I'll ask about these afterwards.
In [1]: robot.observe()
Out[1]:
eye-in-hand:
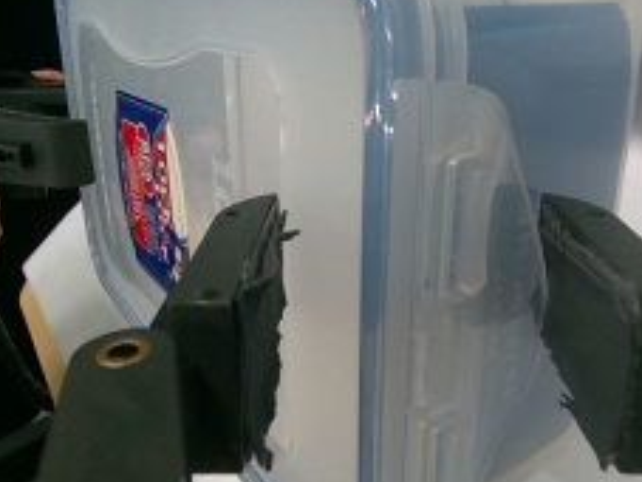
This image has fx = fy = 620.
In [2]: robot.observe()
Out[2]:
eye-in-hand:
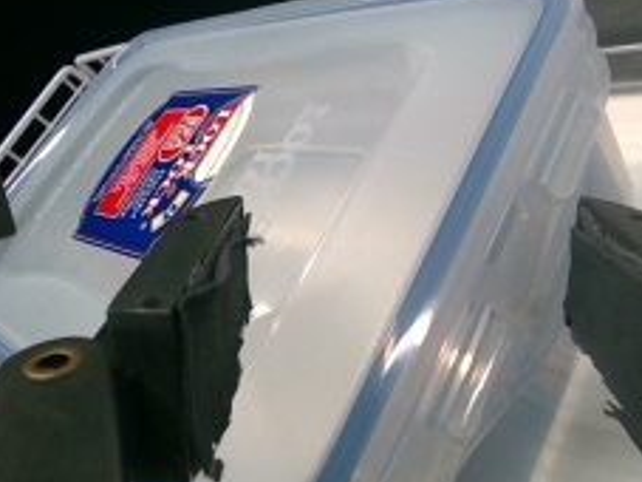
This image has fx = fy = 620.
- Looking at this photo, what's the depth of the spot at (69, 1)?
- 849 millimeters
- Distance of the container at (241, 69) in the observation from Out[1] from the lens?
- 131 millimeters
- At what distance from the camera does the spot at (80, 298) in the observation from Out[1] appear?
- 446 millimeters
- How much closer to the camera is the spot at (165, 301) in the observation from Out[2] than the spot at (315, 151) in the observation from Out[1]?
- 28 millimeters
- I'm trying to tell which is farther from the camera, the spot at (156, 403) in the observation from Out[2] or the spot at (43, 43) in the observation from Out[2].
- The spot at (43, 43) in the observation from Out[2]
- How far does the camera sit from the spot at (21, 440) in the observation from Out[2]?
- 58 millimeters
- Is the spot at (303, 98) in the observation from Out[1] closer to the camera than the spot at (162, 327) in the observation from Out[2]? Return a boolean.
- False
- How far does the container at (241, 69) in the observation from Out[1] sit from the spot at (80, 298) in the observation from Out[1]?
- 357 millimeters
